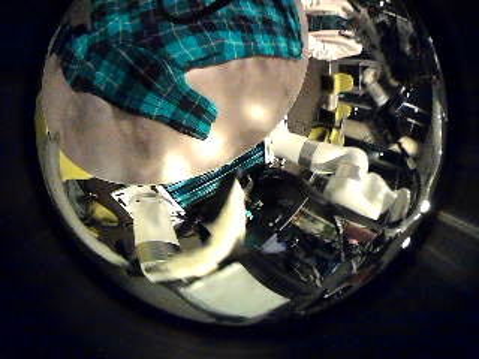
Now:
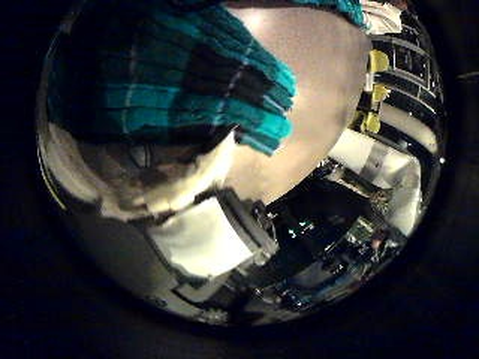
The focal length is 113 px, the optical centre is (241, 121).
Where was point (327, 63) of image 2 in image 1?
[245, 85]
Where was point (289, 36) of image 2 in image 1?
[222, 75]
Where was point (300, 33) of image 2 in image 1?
[228, 73]
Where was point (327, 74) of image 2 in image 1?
[245, 90]
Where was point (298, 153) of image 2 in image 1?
[229, 128]
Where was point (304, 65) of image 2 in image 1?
[229, 86]
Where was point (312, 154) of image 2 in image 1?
[240, 133]
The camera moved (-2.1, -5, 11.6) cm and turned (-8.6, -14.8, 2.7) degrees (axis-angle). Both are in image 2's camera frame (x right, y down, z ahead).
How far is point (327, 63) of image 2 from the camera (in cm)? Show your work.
In image 1: (245, 85)
Lens distortion: too large to triangulate
Depth ~ 8.1 cm
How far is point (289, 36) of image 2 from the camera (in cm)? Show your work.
In image 1: (222, 75)
Lens distortion: too large to triangulate
Depth ~ 5.9 cm
